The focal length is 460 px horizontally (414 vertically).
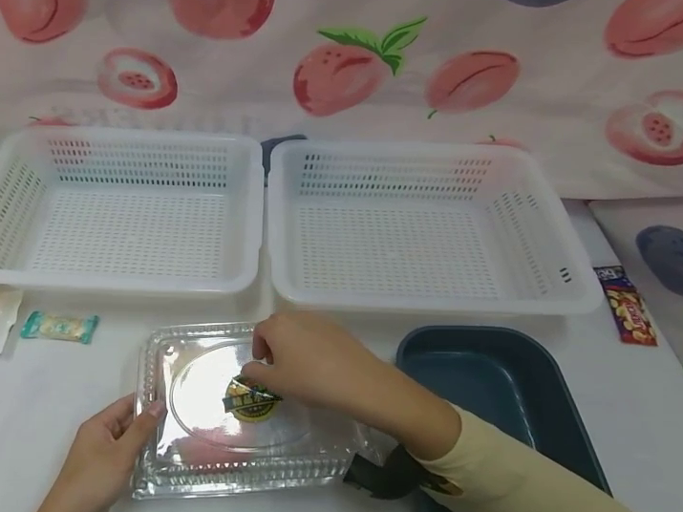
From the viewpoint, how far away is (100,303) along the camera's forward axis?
52.6 cm

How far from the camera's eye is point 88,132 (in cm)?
56.9

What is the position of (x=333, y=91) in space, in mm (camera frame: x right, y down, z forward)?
(-10, -211, 535)

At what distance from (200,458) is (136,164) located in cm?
44.3

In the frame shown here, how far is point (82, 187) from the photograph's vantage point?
2.016ft

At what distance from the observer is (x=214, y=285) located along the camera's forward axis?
1.899ft

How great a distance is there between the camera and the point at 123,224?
60.0 centimetres

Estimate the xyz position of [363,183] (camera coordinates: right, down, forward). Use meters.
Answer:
(0.029, -0.114, 0.667)

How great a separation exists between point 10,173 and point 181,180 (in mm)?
231

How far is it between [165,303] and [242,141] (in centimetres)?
25.8

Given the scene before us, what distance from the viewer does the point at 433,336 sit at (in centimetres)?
60.7

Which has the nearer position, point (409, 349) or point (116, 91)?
point (116, 91)

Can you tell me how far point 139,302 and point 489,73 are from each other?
0.51 meters

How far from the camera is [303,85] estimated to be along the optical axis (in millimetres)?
528

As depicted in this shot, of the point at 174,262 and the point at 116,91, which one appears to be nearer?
the point at 116,91

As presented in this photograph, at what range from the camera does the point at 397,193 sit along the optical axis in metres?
0.68

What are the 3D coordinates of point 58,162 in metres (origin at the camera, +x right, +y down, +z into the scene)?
(-0.403, -0.149, 0.586)

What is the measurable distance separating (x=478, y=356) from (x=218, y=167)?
0.43m

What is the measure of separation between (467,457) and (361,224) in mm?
395

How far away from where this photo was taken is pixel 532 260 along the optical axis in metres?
0.63
